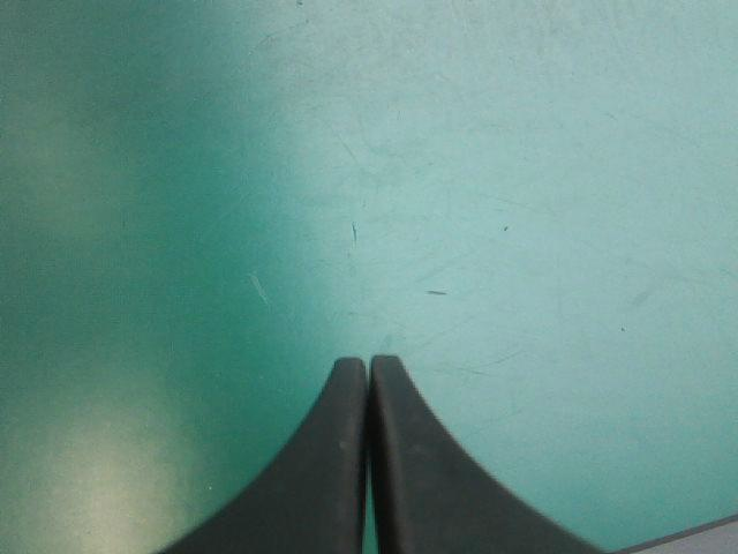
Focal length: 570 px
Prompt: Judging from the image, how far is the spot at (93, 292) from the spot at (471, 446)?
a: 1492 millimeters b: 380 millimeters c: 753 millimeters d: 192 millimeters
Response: d

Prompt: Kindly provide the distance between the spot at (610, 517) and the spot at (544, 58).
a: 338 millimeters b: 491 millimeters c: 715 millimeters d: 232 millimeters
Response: d

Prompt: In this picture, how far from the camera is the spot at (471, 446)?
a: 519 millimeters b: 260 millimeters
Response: b

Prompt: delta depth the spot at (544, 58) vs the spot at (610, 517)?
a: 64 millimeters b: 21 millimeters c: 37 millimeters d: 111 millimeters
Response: a

